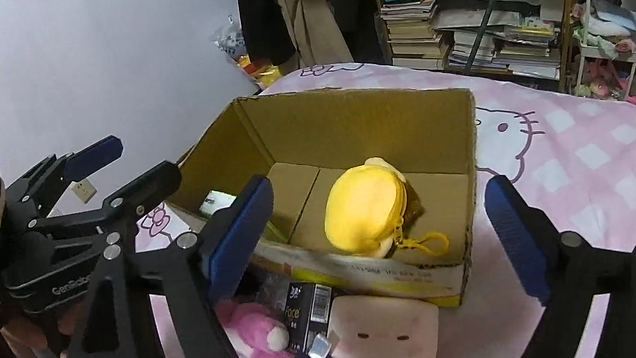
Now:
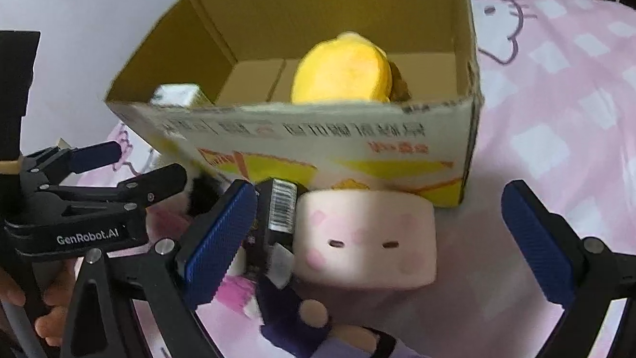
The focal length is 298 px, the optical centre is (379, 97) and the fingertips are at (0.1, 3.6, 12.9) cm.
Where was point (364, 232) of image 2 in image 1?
[384, 328]
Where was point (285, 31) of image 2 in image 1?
[320, 145]
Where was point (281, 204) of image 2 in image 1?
[320, 302]
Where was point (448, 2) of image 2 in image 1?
[463, 138]
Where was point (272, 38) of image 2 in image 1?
[307, 149]
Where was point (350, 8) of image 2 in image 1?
[377, 135]
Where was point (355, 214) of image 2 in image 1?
[378, 315]
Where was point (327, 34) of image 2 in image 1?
[357, 152]
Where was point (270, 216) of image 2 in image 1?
[311, 311]
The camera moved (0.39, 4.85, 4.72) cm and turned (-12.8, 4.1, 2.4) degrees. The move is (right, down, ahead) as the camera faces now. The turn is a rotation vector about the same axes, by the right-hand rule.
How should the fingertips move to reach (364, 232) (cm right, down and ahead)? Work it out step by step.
In image 1: (384, 328)
Lens distortion: too large to triangulate
Depth ~ 13.2 cm
Right of the camera ~ -0.7 cm
Down from the camera ~ 6.4 cm
From the fingertips = (right, down, depth) - fingertips = (-0.7, 6.4, 13.2) - (0.1, 3.6, 12.9) = (-0.8, 2.8, 0.3) cm
Between the fingers? no
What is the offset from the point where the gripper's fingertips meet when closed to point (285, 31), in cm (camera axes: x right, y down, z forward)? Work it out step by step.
In image 1: (320, 145)
Lens distortion: too large to triangulate
Depth ~ 26.7 cm
Right of the camera ~ -8.8 cm
Down from the camera ~ -6.3 cm
From the fingertips = (right, down, depth) - fingertips = (-8.8, -6.3, 26.7) - (0.1, 3.6, 12.9) = (-8.9, -9.9, 13.8) cm
Between the fingers? no
